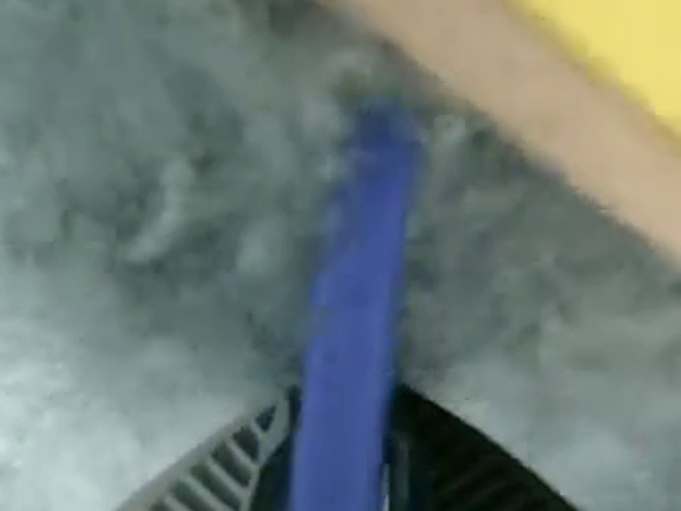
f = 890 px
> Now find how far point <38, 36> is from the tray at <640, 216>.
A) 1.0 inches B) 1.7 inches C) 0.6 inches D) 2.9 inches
D
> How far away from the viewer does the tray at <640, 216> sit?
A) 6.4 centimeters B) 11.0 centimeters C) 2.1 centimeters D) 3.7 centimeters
B
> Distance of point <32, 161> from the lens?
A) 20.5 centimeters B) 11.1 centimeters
B
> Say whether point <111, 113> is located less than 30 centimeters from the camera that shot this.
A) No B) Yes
B
